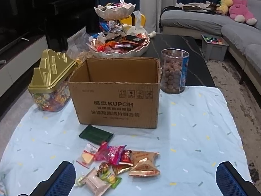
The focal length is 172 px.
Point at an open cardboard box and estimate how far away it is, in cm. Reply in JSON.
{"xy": [118, 92], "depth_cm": 40.8}
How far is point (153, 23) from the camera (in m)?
2.492
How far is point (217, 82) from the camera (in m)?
1.436
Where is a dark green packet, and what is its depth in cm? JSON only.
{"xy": [96, 134], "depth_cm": 46.1}
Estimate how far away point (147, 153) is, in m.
0.385
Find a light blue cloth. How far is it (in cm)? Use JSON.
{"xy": [171, 184], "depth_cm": 35.9}
